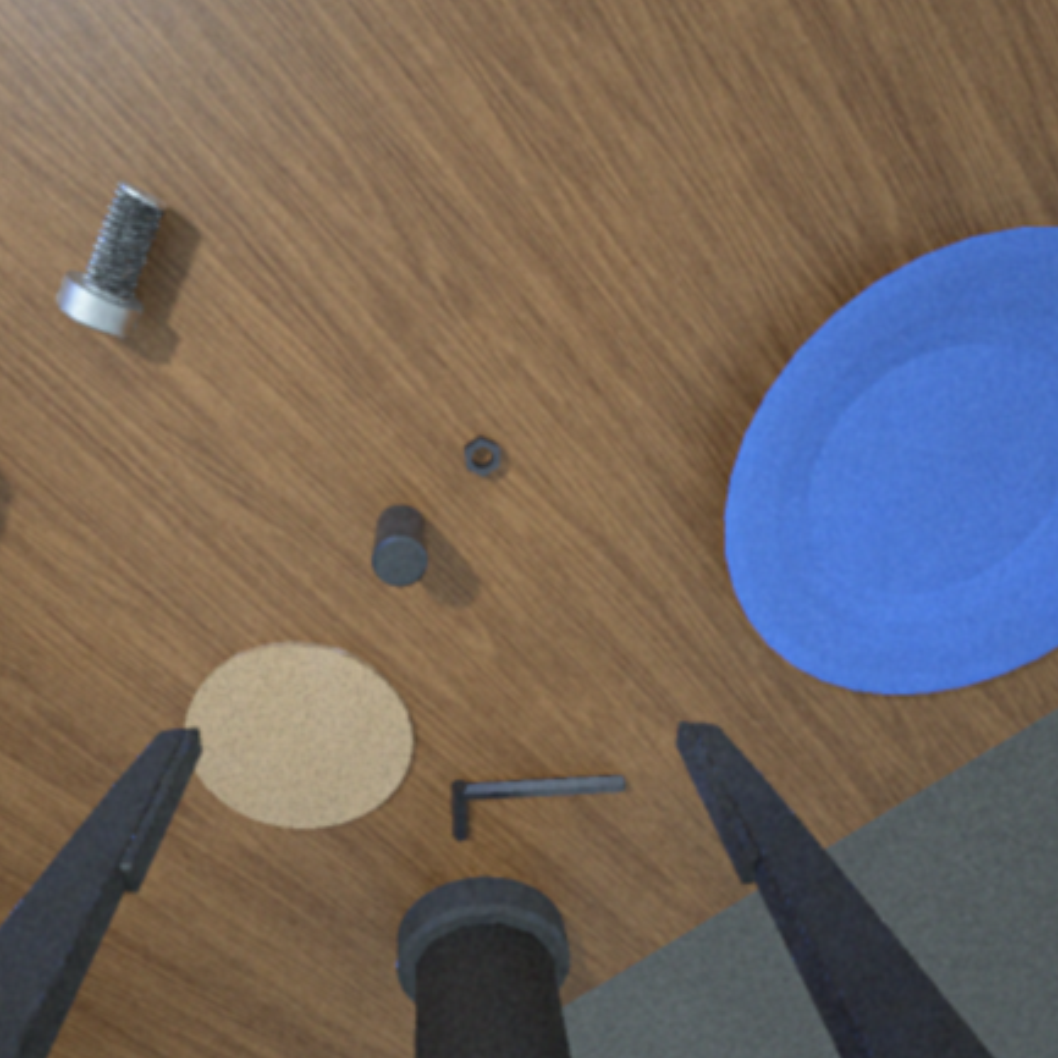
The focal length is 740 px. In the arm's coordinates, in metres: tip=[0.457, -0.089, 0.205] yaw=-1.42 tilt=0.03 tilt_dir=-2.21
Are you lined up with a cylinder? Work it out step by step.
Cylinder: pixel (399, 546)
Spot straight below the gripper: (424, 417)
Error right in the picture: about -0.011 m
Error up in the picture: about -0.038 m
Picture right, in the arm's axes = (cos(yaw), sin(yaw)) = (cos(-1.42), sin(-1.42)) = (0.150, -0.989)
Picture up, in the arm's axes = (-sin(yaw), cos(yaw)) = (0.989, 0.150)
Move = error right * picture right + error up * picture up = -0.011 * (0.150, -0.989) + (-0.038) * (0.989, 0.150) = (-0.039, 0.005) m
Goal = tip + move = (0.457, -0.089) + (-0.039, 0.005) = (0.418, -0.084) m
Distance to move = sqrt((-0.039)^2 + 0.005^2) = 0.039 m
Lined up (within 0.02 m)? 0.039 >= 0.02, so no
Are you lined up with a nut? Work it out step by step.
Nut: pixel (487, 465)
Spot straight below the gripper: (424, 417)
Error right in the picture: about 0.024 m
Error up in the picture: about -0.018 m
Picture right, in the arm's axes = (cos(yaw), sin(yaw)) = (cos(-1.42), sin(-1.42)) = (0.150, -0.989)
Picture up, in the arm's axes = (-sin(yaw), cos(yaw)) = (0.989, 0.150)
Move = error right * picture right + error up * picture up = 0.024 * (0.150, -0.989) + (-0.018) * (0.989, 0.150) = (-0.014, -0.026) m
Goal = tip + move = (0.457, -0.089) + (-0.014, -0.026) = (0.443, -0.115) m
Distance to move = sqrt((-0.014)^2 + (-0.026)^2) = 0.030 m
Lined up (within 0.02 m)? 0.030 >= 0.02, so no
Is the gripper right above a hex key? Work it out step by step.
Hex key: pixel (519, 790)
Spot straight below the gripper: (424, 417)
Error right in the picture: about 0.040 m
Error up in the picture: about -0.175 m
Picture right, in the arm's axes = (cos(yaw), sin(yaw)) = (cos(-1.42), sin(-1.42)) = (0.150, -0.989)
Picture up, in the arm's axes = (-sin(yaw), cos(yaw)) = (0.989, 0.150)
Move = error right * picture right + error up * picture up = 0.040 * (0.150, -0.989) + (-0.175) * (0.989, 0.150) = (-0.167, -0.066) m
Goal = tip + move = (0.457, -0.089) + (-0.167, -0.066) = (0.290, -0.155) m
Distance to move = sqrt((-0.167)^2 + (-0.066)^2) = 0.180 m
Lined up (within 0.02 m)? 0.180 >= 0.02, so no
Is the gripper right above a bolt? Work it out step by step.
Bolt: pixel (113, 265)
Spot straight below the gripper: (424, 417)
Error right in the picture: about -0.098 m
Error up in the picture: about 0.055 m
Picture right, in the arm's axes = (cos(yaw), sin(yaw)) = (cos(-1.42), sin(-1.42)) = (0.150, -0.989)
Picture up, in the arm's axes = (-sin(yaw), cos(yaw)) = (0.989, 0.150)
Move = error right * picture right + error up * picture up = -0.098 * (0.150, -0.989) + 0.055 * (0.989, 0.150) = (0.040, 0.105) m
Goal = tip + move = (0.457, -0.089) + (0.040, 0.105) = (0.497, 0.016) m
Distance to move = sqrt(0.040^2 + 0.105^2) = 0.112 m
Lined up (within 0.02 m)? 0.112 >= 0.02, so no
